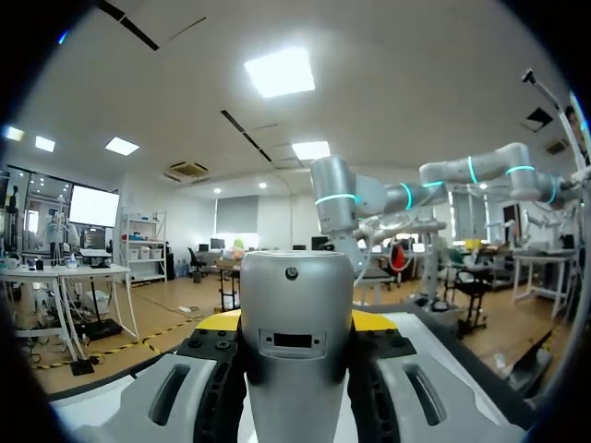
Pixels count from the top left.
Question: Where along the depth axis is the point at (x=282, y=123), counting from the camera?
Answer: Around 244.3 centimetres.

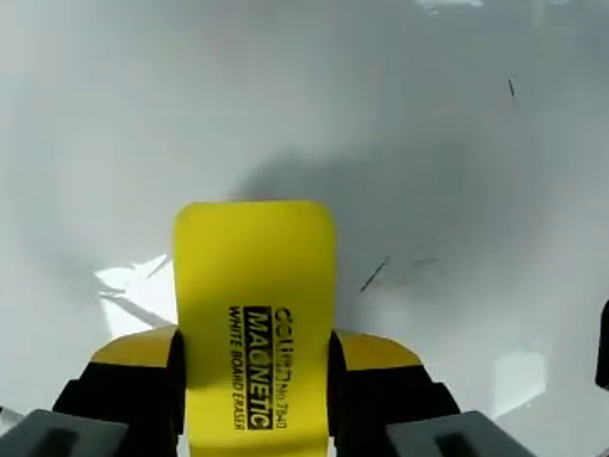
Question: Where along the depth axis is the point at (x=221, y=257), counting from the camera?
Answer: Around 9.7 centimetres.

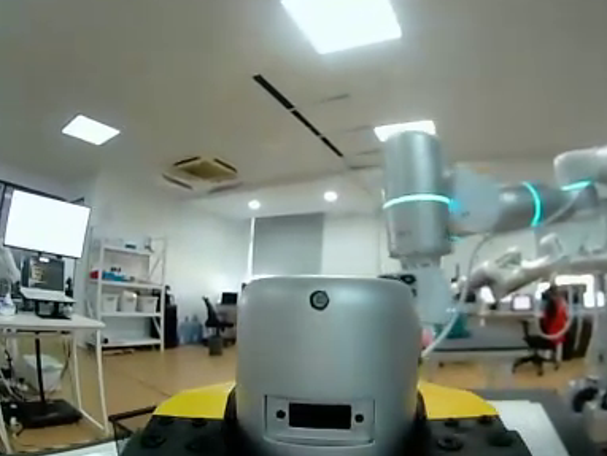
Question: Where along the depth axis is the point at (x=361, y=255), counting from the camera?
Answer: Around 551.4 centimetres.

